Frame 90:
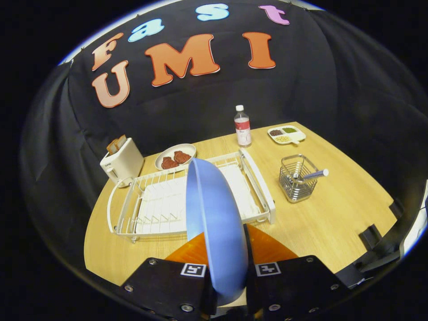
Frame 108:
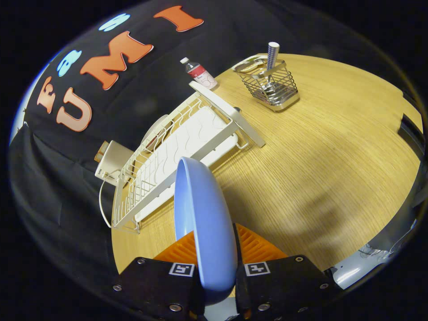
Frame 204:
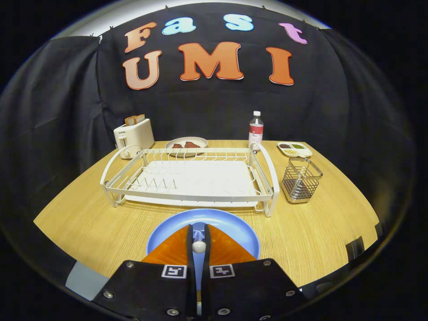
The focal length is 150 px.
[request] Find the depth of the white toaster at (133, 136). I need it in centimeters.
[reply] 52.1 cm
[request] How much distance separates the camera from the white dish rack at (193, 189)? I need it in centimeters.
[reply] 38.2 cm
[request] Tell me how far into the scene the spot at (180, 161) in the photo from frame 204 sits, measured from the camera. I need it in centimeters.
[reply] 52.7 cm
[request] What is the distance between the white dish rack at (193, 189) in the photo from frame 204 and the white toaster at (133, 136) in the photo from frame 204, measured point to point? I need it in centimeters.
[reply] 35.7 cm
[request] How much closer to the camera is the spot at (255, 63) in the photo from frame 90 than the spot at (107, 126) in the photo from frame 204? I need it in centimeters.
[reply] 20.0 cm
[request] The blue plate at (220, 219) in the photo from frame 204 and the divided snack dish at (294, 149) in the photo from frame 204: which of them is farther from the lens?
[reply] the divided snack dish
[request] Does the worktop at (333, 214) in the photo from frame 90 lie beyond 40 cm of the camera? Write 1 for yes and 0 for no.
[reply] 0
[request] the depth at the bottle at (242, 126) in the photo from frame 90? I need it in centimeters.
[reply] 52.6 cm
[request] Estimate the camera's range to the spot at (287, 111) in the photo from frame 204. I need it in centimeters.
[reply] 74.6 cm
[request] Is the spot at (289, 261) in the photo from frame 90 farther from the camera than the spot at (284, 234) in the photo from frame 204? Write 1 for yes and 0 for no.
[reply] 0
